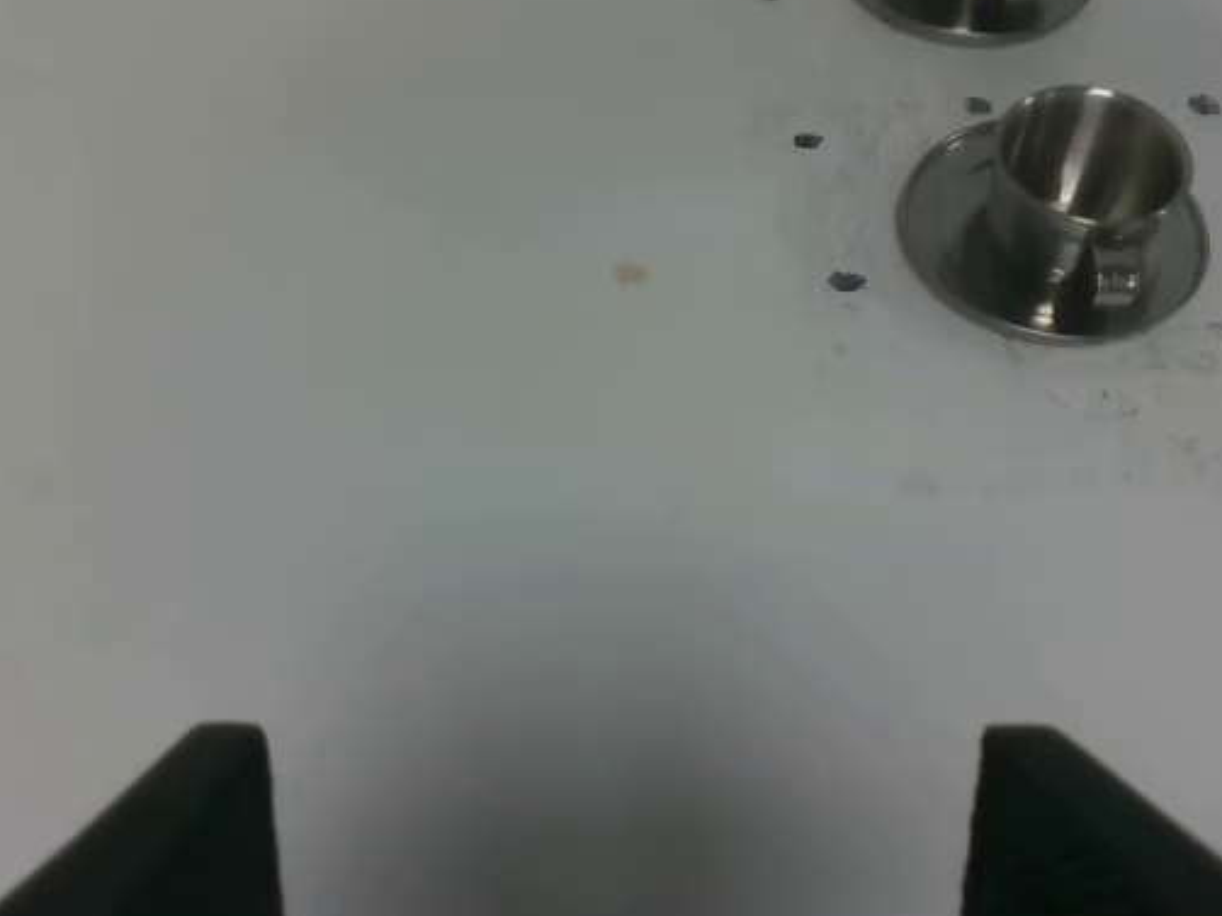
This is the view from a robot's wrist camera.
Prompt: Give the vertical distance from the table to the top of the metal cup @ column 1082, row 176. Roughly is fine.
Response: Its top is 4 centimetres up.

